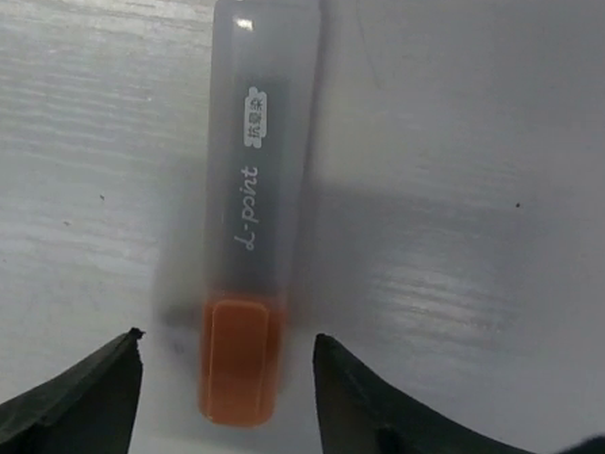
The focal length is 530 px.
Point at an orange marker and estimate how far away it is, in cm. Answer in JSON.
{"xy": [265, 25], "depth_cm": 11.9}
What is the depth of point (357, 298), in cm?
14.9
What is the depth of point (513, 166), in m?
0.13
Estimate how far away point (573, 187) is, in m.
0.13
